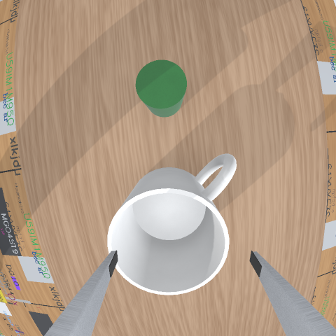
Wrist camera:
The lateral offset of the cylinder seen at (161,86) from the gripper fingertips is 15 millimetres left.
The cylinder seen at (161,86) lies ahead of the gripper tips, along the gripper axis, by 31 millimetres.
